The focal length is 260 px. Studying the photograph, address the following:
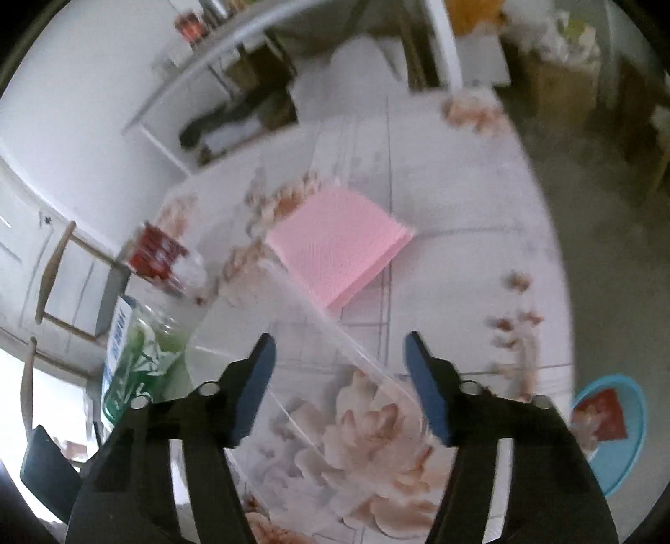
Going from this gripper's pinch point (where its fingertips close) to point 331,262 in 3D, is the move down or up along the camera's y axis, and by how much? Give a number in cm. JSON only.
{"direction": "up", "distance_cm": 4.6}

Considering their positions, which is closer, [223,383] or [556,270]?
[223,383]

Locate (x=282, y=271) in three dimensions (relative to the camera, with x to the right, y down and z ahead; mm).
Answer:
(-54, -3, 230)

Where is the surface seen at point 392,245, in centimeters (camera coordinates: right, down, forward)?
(3.4, -2.0, 17.6)

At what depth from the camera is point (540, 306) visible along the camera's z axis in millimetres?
138

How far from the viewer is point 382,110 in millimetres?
295

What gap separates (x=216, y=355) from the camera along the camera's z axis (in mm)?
218

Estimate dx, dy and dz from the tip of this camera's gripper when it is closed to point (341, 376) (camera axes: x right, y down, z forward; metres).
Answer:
(-0.001, 0.032, 0.036)

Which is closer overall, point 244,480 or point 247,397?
point 247,397

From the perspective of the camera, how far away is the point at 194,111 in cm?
105.1

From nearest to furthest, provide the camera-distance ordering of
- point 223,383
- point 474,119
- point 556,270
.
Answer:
point 223,383 < point 556,270 < point 474,119

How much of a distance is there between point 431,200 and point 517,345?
13.1cm

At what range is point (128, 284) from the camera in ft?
1.330

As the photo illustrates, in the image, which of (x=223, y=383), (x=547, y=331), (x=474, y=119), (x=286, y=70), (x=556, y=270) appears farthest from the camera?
(x=286, y=70)

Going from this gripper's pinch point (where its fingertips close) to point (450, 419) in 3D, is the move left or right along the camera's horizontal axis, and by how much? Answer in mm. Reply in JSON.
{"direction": "right", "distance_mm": 32}

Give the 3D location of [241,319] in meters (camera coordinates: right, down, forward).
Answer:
(-0.093, 0.041, 0.225)

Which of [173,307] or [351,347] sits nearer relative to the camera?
[351,347]

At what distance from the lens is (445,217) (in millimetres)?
187

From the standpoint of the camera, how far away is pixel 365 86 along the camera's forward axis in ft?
2.861

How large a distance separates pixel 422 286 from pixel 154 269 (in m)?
0.289

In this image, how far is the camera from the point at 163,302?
11.96 inches

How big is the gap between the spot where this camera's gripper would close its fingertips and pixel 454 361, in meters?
0.069

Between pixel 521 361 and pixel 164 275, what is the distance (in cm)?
35.2

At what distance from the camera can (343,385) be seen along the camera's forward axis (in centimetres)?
16.2

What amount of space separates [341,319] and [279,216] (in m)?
0.144

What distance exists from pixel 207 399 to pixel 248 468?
145 mm

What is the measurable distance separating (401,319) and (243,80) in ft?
5.317
